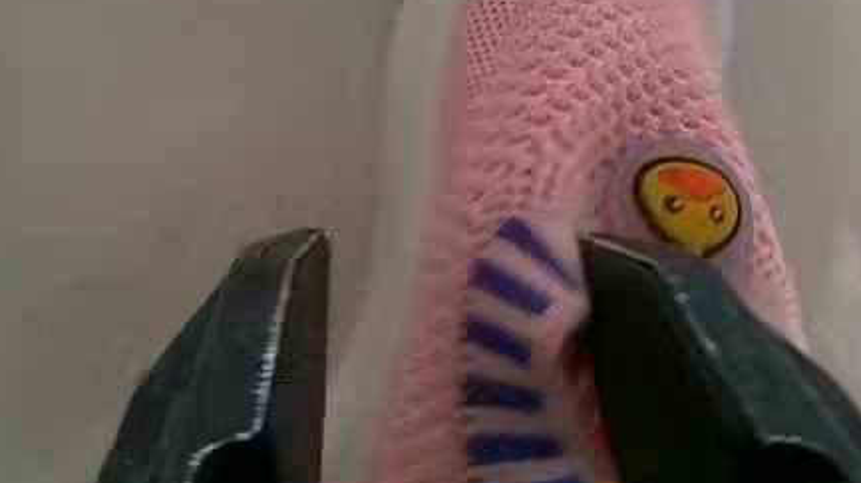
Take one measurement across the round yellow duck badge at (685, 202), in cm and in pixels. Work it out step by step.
Real size: about 1.6 cm
Opposite edges: (635, 177), (738, 229)
Apparent size = sqrt((738 - 635)^2 + (229 - 177)^2) = 115 px
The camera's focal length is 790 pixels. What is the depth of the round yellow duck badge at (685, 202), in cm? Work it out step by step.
Distance = focal length * real size / apparent size = 790 * 1.6 / 115 = 11.0 cm
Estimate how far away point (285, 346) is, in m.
0.07
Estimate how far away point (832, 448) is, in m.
0.06
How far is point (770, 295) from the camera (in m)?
0.11
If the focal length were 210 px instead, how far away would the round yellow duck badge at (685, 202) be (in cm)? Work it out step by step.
Distance = focal length * real size / apparent size = 210 * 1.6 / 115 = 2.9 cm
